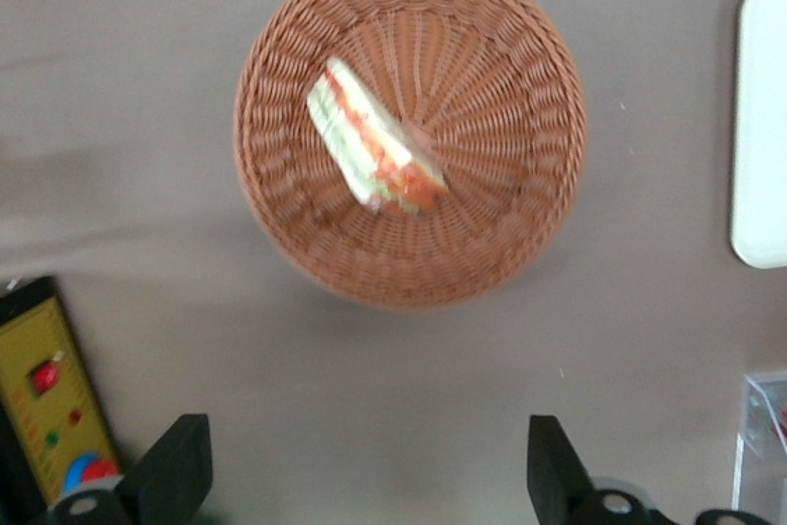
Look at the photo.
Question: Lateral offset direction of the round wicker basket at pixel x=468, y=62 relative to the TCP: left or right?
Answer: Right.

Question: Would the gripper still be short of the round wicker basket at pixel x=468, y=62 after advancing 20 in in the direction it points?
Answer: Nope.

